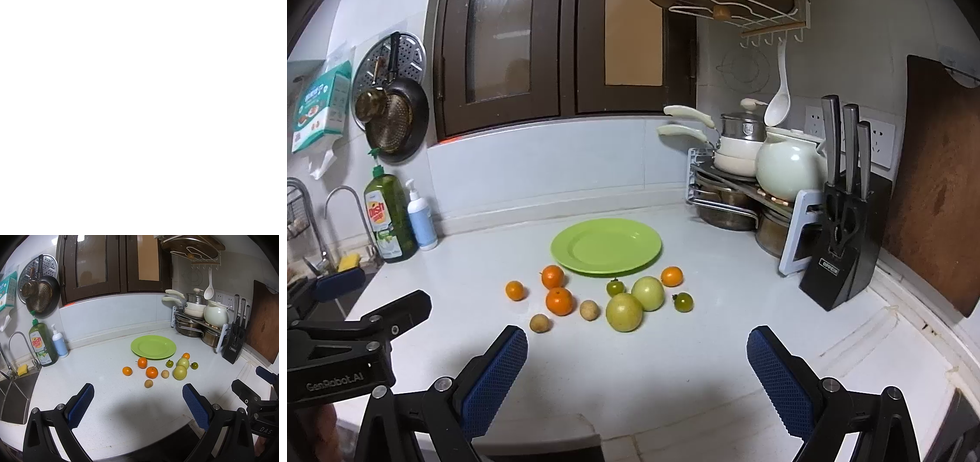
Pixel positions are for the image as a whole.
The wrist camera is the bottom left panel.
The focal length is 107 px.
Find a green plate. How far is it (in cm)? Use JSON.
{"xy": [153, 347], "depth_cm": 53.8}
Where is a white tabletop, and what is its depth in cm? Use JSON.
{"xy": [104, 409], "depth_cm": 26.6}
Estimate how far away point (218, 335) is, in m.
0.48
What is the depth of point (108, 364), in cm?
44.0
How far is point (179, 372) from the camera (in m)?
0.34
